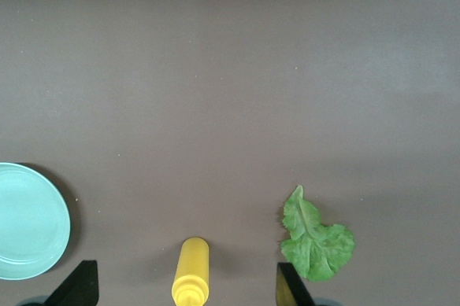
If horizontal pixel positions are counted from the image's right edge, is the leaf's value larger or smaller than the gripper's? smaller
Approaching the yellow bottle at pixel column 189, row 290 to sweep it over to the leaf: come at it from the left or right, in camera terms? left
